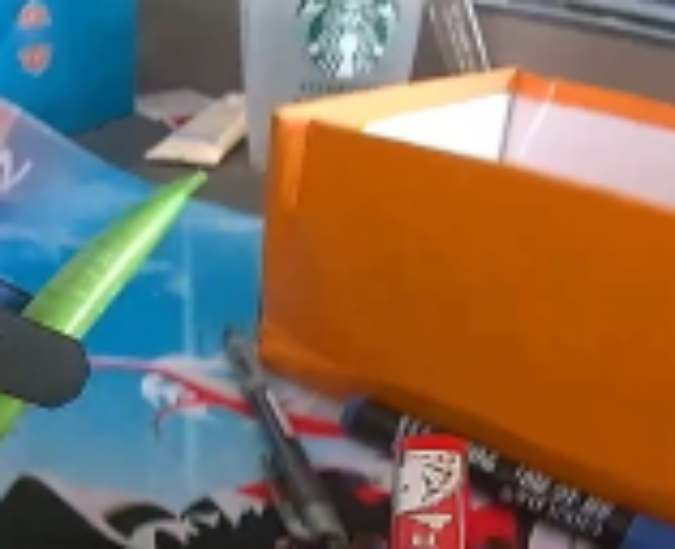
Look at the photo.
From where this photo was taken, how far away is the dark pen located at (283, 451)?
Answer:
23.6 cm.
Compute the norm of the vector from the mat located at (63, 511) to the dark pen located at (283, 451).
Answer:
It comes to 7.3 cm.
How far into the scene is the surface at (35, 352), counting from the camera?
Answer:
The camera is 15.2 cm from the surface at (35, 352).
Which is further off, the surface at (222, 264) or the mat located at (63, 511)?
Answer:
The surface at (222, 264) is more distant.
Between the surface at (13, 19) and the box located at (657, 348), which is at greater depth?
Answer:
Looks like the surface at (13, 19).
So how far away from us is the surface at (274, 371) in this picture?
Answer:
The camera is 29.1 cm from the surface at (274, 371).
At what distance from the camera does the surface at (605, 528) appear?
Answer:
Approximately 20.1 cm.
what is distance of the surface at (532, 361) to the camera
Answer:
Close to 21.6 cm.
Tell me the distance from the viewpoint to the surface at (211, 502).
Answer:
About 22.5 cm from the camera.
